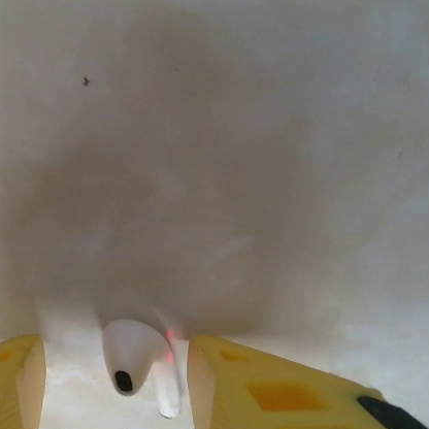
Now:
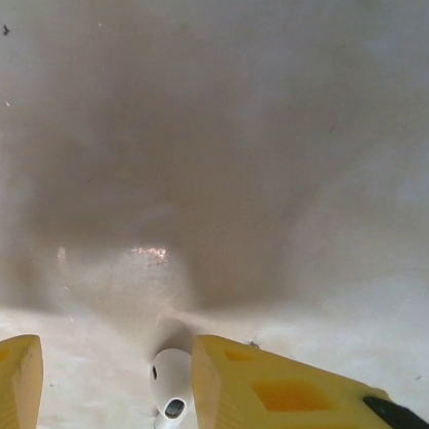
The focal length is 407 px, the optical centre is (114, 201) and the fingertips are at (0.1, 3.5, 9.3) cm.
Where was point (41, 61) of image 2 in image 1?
[119, 107]
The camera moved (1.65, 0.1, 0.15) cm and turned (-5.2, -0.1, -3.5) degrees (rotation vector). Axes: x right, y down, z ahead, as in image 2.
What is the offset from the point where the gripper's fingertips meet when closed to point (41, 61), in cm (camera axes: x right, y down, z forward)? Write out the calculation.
Same point in image 1: (119, 107)
Lens distortion: small
With the camera's turn undone = (119, 107) rotated by (5.2, 0.1, 3.5) degrees = (127, 68)
Shift in x = 127 - 41 = 86 px
Pixels from centre = 127 - 114 = 13 px
Depth = (focal length * move right - pixels from centre * move ahead) / shift = (407 * 1.65 - 13 * 0.15) / 86 = (671.55 - 1.95) / 86 = 669.6 / 86 = 7.8 cm
Right of the camera = (x - centre x) * depth / focal length = (41 - 114) * 7.8 / 407 = -1.4 cm
Down from the camera = (y - centre y) * depth / focal length = (61 - 201) * 7.8 / 407 = -2.7 cm
Offset = (right, down, depth) - fingertips = (-1.4, -2.7, 7.8) - (0.1, 3.5, 9.3) = (-1.5, -6.2, -1.5) cm
Would the fingertips close on that exact spot? no
